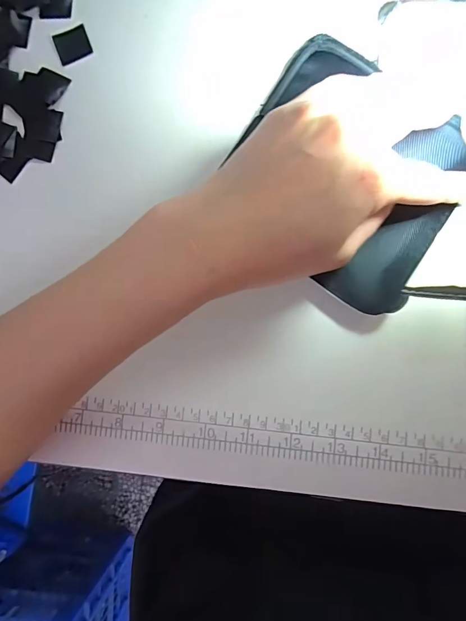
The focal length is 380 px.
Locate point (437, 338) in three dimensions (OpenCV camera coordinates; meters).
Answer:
(0.117, 0.016, 0.220)

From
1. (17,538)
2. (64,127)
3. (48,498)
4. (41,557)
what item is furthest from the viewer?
(48,498)

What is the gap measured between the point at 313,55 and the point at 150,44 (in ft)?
0.353

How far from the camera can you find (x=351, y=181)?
16.4cm

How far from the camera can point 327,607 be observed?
25.6 cm

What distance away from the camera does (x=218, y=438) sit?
22.8cm

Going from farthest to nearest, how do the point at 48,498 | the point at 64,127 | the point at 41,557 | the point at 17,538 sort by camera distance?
the point at 48,498, the point at 41,557, the point at 17,538, the point at 64,127

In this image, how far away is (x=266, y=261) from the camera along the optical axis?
0.572 ft

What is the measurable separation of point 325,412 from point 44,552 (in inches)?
39.93

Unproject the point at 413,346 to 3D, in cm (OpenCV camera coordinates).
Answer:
(10.4, 2.1, 22.2)

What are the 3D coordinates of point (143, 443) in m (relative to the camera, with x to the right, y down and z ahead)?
(-0.054, 0.080, 0.230)

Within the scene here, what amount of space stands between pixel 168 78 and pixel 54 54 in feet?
0.250

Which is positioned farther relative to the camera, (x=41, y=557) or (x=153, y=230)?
(x=41, y=557)

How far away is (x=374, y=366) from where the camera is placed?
8.82 inches

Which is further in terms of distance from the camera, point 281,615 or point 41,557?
point 41,557

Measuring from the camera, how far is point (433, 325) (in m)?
0.221

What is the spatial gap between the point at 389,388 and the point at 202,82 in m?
0.228

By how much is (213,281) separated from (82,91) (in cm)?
17.7

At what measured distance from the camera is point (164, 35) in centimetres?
25.4

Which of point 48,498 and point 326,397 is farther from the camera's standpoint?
point 48,498

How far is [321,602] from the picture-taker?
0.854ft

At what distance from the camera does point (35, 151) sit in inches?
9.84

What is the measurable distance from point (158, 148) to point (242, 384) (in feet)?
0.542
